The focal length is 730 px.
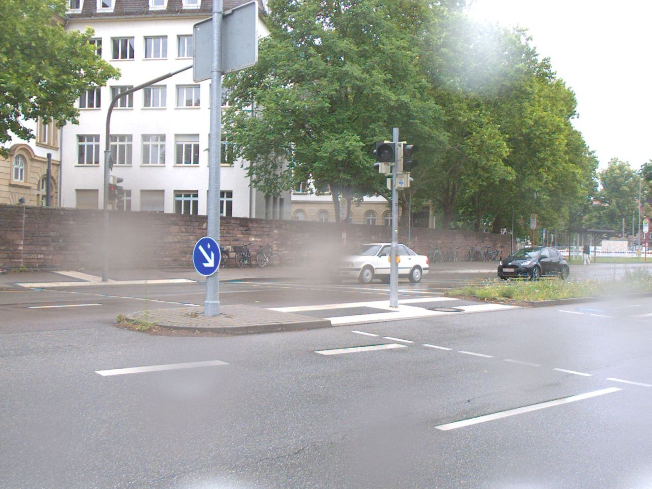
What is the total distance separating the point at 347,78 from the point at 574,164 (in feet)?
106

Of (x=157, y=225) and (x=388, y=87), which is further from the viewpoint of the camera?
(x=388, y=87)

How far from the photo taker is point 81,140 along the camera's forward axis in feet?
161

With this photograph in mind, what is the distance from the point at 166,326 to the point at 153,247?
2048cm

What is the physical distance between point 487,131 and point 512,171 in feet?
29.6

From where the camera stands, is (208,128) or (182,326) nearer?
(182,326)

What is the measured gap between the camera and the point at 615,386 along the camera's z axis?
7851mm

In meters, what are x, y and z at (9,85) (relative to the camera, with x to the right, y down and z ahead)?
(-8.59, -4.12, 19.60)

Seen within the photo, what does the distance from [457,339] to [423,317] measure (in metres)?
2.31

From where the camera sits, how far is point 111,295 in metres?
17.1

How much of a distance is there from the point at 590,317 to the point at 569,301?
289 cm

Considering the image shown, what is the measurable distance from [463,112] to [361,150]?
9.23m

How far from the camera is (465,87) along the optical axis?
48911 millimetres

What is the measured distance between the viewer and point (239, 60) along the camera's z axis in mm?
11431

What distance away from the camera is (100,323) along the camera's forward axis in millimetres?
10858

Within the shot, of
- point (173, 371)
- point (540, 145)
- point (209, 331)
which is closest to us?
point (173, 371)

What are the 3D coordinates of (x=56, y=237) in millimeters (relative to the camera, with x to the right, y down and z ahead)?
(-9976, -236, 26787)

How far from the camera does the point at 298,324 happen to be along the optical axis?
11.3m

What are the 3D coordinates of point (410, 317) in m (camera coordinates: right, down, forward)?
(1.51, 1.25, 13.06)

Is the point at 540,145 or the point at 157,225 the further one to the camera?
the point at 540,145

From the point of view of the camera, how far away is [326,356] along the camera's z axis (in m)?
9.05

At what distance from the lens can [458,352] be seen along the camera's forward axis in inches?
380

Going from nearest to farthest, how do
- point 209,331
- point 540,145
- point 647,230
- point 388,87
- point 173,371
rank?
point 173,371 → point 209,331 → point 388,87 → point 540,145 → point 647,230
